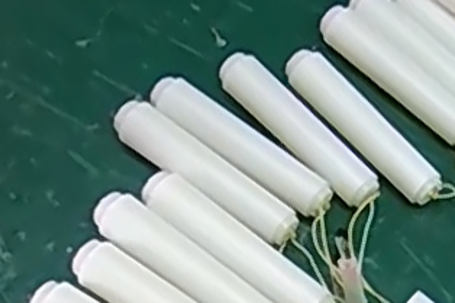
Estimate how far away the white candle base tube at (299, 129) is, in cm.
36.4
